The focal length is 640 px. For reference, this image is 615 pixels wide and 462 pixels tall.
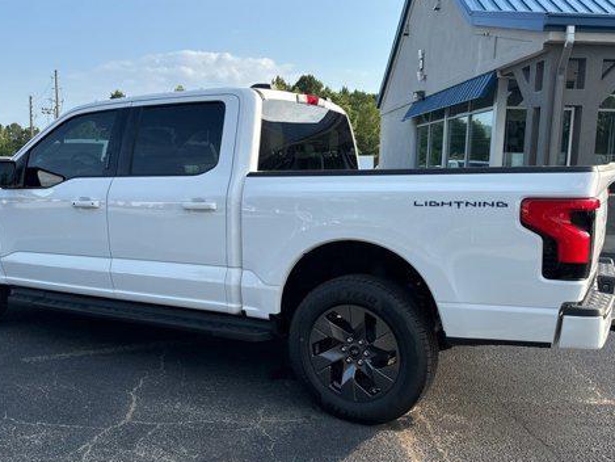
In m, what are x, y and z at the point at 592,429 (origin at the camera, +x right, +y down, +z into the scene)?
(1.69, 1.18, 3.82)

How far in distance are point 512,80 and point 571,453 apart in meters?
10.4

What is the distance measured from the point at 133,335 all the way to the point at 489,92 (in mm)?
9989

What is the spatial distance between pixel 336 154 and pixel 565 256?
249cm

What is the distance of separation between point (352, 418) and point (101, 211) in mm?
2330

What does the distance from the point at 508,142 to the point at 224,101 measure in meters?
9.79

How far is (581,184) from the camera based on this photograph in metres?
3.19

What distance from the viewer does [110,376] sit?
4.50 meters

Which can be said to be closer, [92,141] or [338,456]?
[338,456]

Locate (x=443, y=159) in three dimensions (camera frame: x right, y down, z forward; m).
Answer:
(3.44, -1.80, 16.31)

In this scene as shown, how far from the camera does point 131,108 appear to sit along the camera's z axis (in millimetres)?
4748

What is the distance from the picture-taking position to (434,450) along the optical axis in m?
3.50

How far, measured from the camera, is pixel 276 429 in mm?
3688

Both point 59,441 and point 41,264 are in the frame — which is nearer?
point 59,441

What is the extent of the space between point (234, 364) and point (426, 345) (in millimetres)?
1790

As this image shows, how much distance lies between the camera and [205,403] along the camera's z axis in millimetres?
4056

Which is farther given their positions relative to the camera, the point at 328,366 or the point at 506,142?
the point at 506,142

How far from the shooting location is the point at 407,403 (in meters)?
3.67

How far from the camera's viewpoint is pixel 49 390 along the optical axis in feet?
13.8

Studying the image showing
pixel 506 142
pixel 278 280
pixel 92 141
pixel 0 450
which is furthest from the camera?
pixel 506 142

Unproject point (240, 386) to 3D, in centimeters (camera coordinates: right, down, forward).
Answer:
(-47, 108, 438)

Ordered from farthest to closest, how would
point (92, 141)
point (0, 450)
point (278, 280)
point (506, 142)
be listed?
point (506, 142) → point (92, 141) → point (278, 280) → point (0, 450)

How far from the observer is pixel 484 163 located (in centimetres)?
1376
